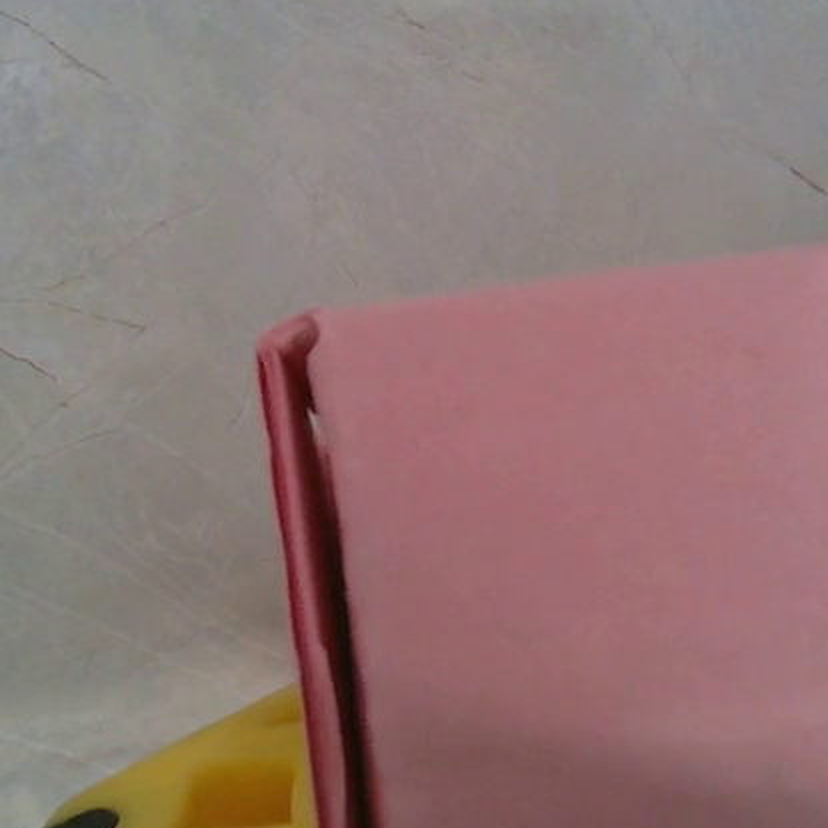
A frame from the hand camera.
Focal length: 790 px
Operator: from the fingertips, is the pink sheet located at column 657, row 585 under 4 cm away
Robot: nope
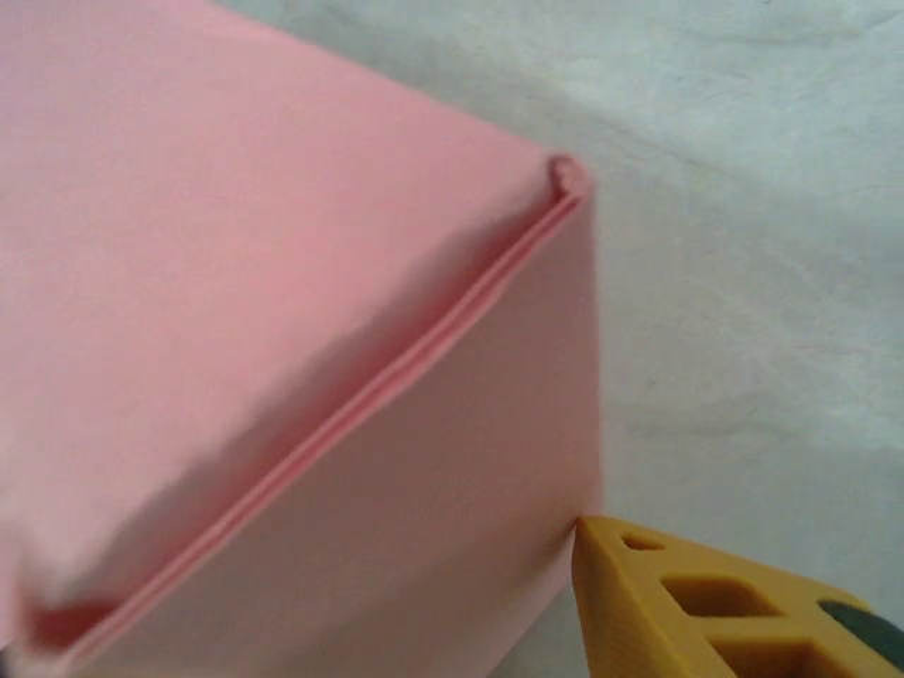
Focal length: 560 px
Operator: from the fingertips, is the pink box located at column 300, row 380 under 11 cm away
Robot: yep
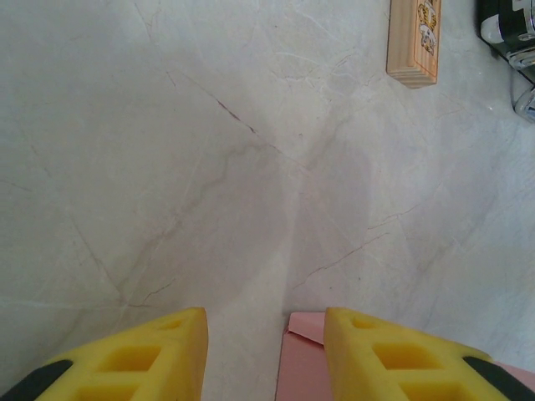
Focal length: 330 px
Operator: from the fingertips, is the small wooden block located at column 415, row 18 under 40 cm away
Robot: yep
